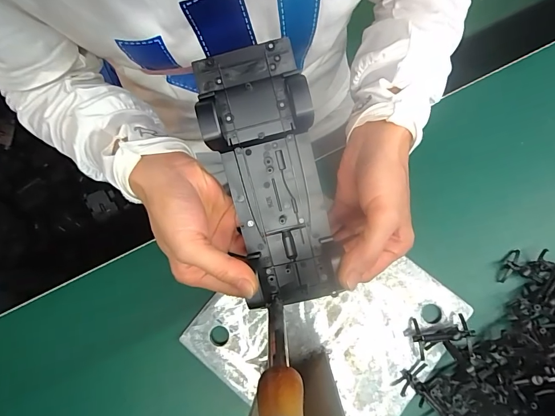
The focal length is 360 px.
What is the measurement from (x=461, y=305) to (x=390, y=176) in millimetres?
158

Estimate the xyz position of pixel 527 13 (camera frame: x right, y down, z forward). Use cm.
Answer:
(89.6, -69.6, 125.4)

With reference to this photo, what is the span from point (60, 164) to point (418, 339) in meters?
1.014

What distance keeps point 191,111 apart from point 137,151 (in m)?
0.184

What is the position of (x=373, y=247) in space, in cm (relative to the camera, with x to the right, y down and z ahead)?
(6.8, 2.8, 24.9)

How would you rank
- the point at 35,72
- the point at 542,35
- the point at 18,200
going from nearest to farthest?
the point at 35,72, the point at 18,200, the point at 542,35

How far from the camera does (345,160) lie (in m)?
0.304

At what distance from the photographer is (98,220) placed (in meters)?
1.003

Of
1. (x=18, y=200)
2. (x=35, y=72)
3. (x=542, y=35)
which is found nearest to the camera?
(x=35, y=72)

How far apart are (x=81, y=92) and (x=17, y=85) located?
5.1 centimetres

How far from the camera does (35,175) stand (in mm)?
960

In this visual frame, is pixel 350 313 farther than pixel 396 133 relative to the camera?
Yes

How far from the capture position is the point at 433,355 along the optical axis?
1.052ft

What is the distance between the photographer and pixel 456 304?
327mm

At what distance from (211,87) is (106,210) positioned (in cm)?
87.9

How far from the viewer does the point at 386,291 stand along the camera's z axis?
0.334m

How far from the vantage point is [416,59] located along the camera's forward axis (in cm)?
31.0

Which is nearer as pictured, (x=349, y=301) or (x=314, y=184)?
(x=314, y=184)

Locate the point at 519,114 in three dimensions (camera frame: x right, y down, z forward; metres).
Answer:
(0.262, -0.101, 0.379)

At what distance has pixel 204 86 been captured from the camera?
253mm

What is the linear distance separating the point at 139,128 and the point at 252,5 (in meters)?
0.133

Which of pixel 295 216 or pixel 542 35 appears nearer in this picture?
pixel 295 216

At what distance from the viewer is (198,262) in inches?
9.85
